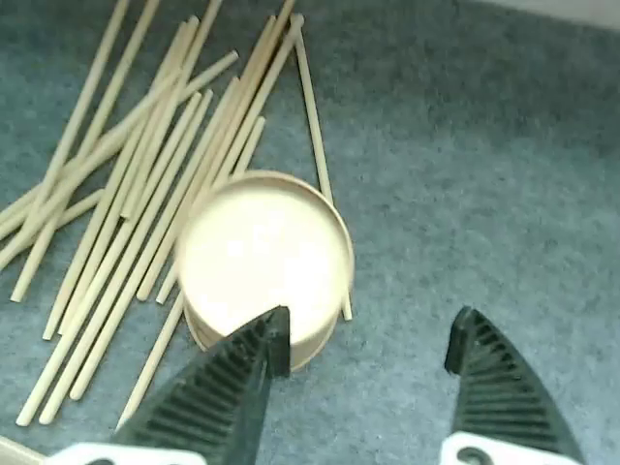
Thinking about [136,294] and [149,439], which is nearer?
[149,439]

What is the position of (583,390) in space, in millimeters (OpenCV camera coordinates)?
(163, 93, 259)

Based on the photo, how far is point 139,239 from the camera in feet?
0.830

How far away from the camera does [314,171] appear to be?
27.9cm

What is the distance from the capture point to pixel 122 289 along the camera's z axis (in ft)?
0.812

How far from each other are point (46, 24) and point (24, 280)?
0.561 ft

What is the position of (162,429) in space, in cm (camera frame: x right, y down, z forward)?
(-2.7, 3.7, 8.2)

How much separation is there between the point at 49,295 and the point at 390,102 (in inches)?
9.46

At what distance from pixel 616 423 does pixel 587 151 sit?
6.91 inches

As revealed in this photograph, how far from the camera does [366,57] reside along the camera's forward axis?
1.004ft

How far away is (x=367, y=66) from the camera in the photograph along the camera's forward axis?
11.97 inches

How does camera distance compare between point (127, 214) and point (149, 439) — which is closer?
point (149, 439)

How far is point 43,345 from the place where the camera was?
0.236 metres

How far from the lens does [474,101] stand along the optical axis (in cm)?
30.5

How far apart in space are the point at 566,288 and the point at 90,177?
0.299 meters

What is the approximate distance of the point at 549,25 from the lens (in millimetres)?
330
